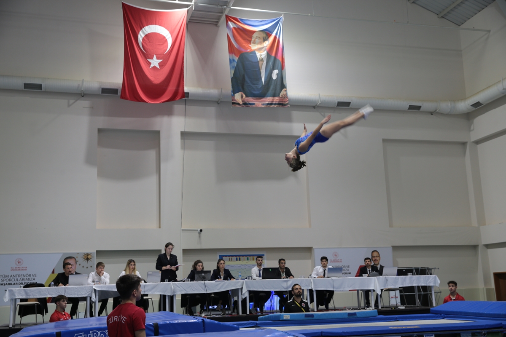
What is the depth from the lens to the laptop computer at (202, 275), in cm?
922.7
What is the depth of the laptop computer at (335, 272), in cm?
982.8
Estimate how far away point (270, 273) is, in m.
9.664
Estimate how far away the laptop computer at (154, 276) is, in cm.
892.2
